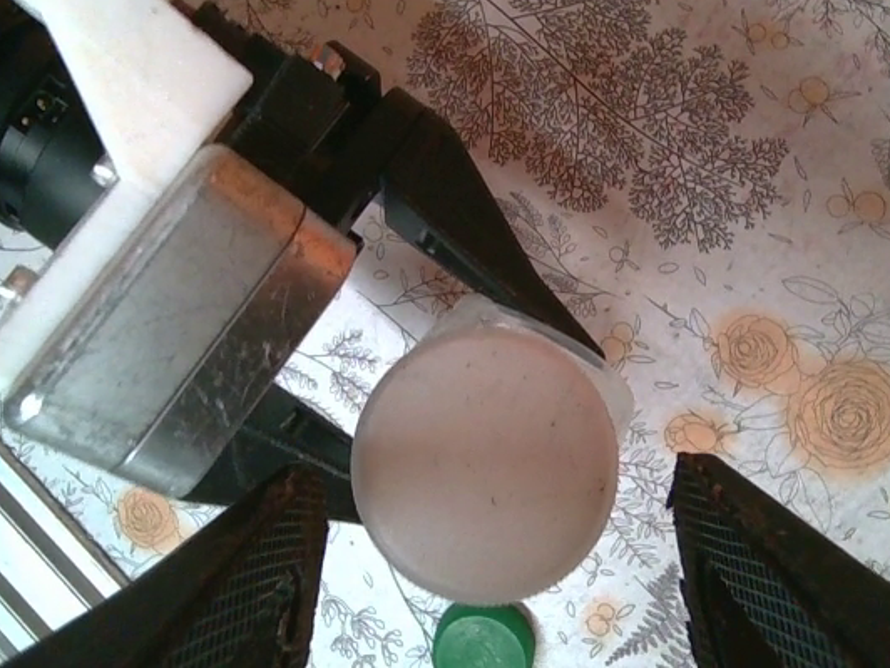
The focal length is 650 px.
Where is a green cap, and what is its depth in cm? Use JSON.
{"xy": [474, 635], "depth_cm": 25.2}
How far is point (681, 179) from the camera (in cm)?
24.8
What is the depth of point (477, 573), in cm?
10.4
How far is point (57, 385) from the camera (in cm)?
9.9
